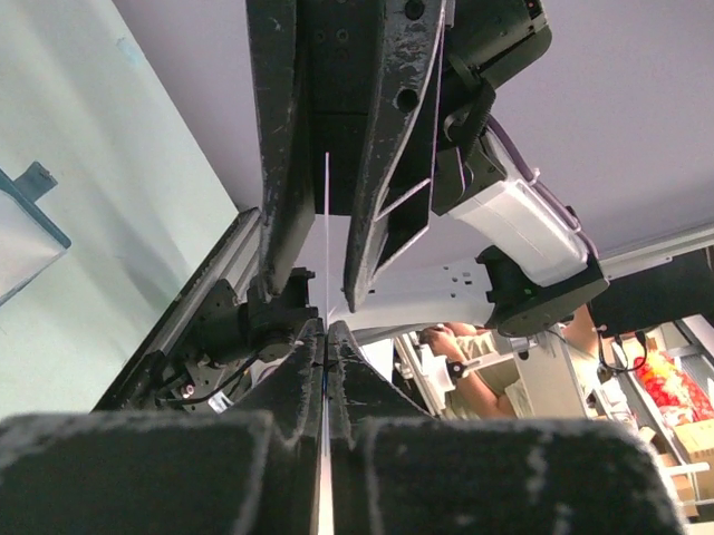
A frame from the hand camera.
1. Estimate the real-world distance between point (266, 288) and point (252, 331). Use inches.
about 13.6 in
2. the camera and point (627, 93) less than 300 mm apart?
no
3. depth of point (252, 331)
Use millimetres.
about 504 mm
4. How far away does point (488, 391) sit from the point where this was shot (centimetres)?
about 157.4 cm
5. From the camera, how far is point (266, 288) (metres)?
about 0.174 m
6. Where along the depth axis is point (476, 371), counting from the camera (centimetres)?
about 156.4 cm
